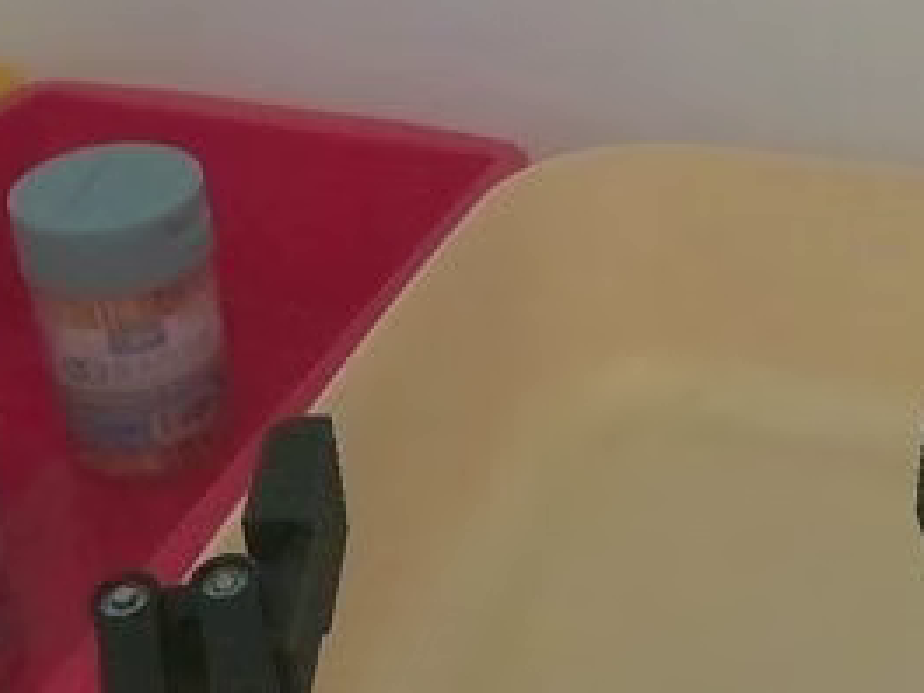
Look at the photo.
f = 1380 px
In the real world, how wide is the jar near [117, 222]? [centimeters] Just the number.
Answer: 4.3
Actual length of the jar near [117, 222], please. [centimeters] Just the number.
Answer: 8.8
